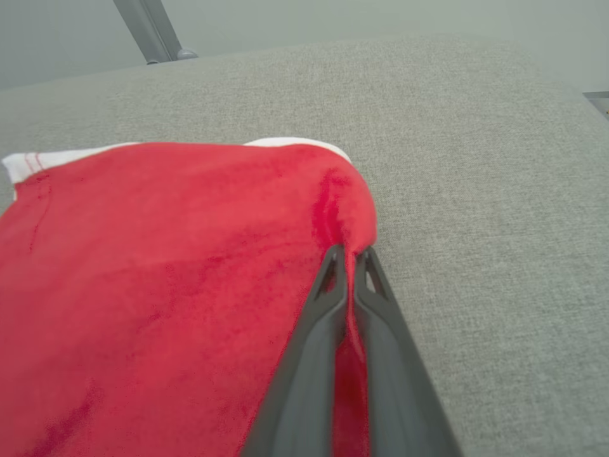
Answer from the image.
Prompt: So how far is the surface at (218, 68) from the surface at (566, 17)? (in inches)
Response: Best guess: 25.8 in.

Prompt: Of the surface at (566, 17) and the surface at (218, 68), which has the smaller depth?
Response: That would be the surface at (218, 68).

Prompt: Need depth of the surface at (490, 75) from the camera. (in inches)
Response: The surface at (490, 75) sits about 9.4 in away.

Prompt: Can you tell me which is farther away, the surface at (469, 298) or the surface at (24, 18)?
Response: The surface at (24, 18), by depth.

